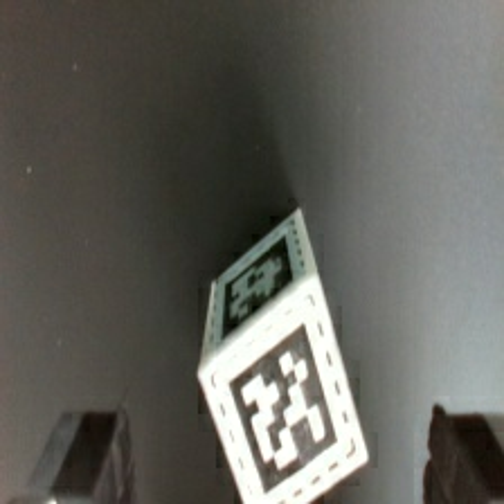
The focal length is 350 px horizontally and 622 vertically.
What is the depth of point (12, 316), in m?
0.110
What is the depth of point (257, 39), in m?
0.097
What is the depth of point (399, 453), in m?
0.122
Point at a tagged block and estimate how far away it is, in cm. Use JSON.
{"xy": [271, 374], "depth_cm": 8.3}
